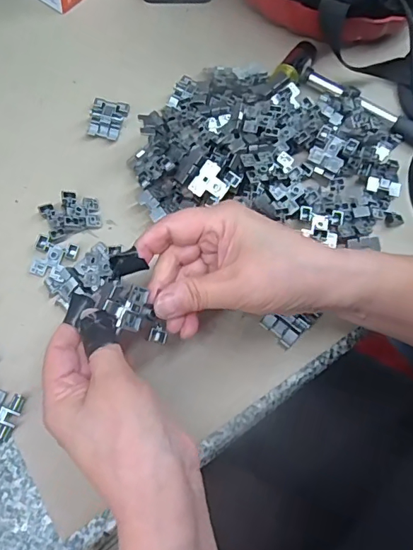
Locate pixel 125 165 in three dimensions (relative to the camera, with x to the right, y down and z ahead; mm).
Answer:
(-72, -97, 391)

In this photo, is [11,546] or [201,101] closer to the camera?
[11,546]

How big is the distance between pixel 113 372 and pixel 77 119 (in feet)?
0.845

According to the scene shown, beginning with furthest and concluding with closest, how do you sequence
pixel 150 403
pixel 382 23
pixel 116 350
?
pixel 382 23, pixel 116 350, pixel 150 403

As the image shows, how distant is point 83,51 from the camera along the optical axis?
0.439 m

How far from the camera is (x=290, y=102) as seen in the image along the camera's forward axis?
424 millimetres

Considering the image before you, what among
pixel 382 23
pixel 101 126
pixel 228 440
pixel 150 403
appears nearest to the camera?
pixel 150 403

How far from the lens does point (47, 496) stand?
0.291m

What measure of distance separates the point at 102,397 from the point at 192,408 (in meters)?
0.098

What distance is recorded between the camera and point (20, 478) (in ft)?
0.955

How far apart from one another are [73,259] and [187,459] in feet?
0.566

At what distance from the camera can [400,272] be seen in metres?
0.309

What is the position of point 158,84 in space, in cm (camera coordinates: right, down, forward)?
(-4.8, -18.9, 43.8)

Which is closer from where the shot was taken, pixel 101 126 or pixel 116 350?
pixel 116 350

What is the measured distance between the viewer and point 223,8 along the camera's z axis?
49.3 cm

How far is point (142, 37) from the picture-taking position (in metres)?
0.461

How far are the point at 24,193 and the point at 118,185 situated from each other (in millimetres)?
79

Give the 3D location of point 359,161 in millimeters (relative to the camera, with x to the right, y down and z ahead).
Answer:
(130, -100, 412)

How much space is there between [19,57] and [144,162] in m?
0.193

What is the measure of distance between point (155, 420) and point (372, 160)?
298mm

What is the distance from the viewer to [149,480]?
0.738 feet

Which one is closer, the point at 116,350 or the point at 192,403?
the point at 116,350

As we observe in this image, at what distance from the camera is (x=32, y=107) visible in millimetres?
409
